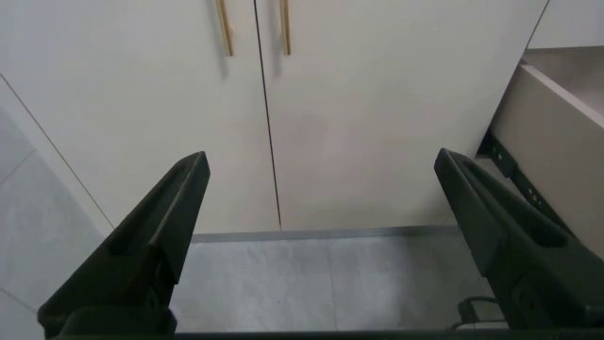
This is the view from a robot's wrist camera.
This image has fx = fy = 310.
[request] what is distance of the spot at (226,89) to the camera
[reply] 44.2 cm
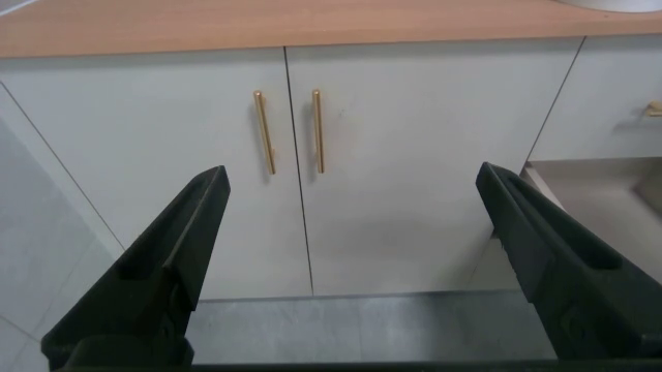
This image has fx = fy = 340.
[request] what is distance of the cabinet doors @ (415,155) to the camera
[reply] 50.8 cm
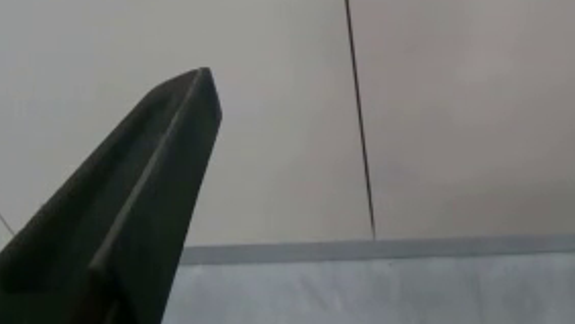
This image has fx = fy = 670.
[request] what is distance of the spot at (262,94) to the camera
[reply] 55.2 cm
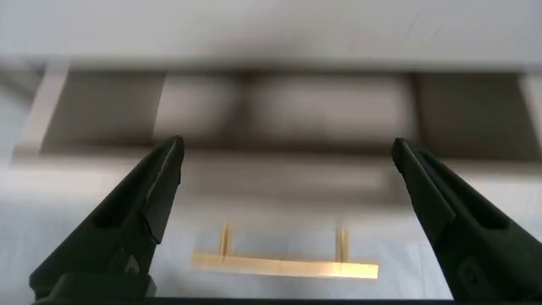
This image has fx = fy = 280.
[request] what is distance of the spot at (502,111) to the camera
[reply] 19.9 cm
